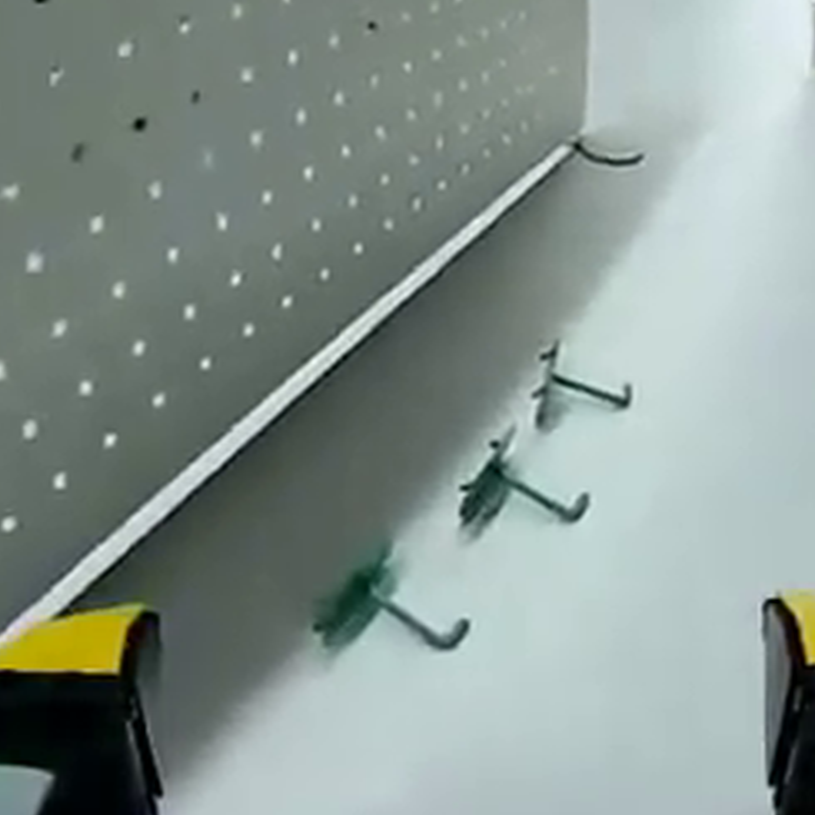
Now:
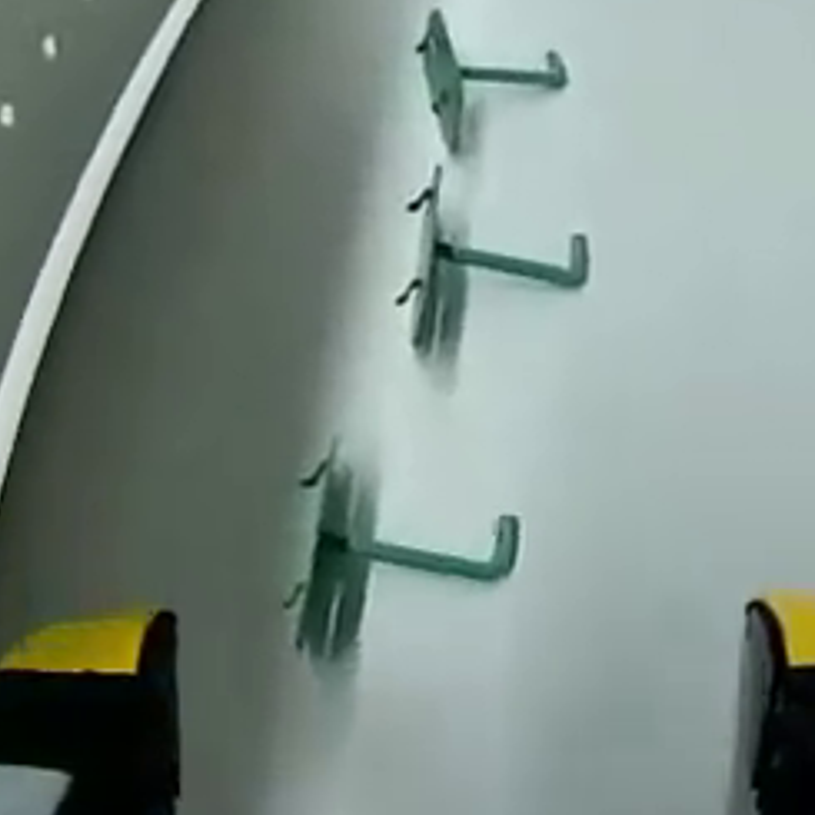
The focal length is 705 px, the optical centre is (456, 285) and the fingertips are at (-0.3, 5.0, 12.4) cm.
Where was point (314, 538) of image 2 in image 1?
[353, 575]
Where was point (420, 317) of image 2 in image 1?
[467, 502]
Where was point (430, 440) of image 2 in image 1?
[445, 569]
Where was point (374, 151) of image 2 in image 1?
[481, 406]
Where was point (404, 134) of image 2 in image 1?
[506, 403]
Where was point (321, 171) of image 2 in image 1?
[439, 408]
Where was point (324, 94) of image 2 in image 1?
[460, 369]
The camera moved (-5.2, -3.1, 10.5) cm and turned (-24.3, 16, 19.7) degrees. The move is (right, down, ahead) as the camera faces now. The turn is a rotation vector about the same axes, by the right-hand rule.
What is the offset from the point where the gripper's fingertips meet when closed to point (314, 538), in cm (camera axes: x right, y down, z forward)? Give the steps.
In image 1: (353, 575)
Lens distortion: too large to triangulate
Depth ≈ 13.4 cm
Right of the camera ≈ -2.9 cm
Down from the camera ≈ 5.1 cm
From the fingertips = (right, down, depth) - fingertips = (-2.9, 5.1, 13.4) - (-0.3, 5.0, 12.4) = (-2.6, 0.1, 1.0) cm
Would closing now pinch that exact spot? maybe
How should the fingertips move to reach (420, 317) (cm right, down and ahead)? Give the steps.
In image 1: (467, 502)
Lens distortion: small
Without the rotation = (467, 502) rotated by (24.3, -16, -19.7) degrees = (291, 220)
Shift in x = 291 - 420 = -129 px
Pixels from centre = 291 - 456 = -165 px
Depth = (focal length · move right - pixels from centre · move ahead) / shift = (705 · (-5.2) - (-165) · 10.5) / (-129) = (-3666 - (-1732.5)) / (-129) = -1933.5 / (-129) = 15.0 cm
Right of the camera = (x - centre x) · depth / focal length = (420 - 456) · 15.0 / 705 = -0.8 cm
Down from the camera = (y - centre y) · depth / focal length = (317 - 285) · 15.0 / 705 = 0.7 cm
From the fingertips = (right, down, depth) - fingertips = (-0.8, 0.7, 15.0) - (-0.3, 5.0, 12.4) = (-0.5, -4.3, 2.6) cm
Would closing now pinch that exact spot? no
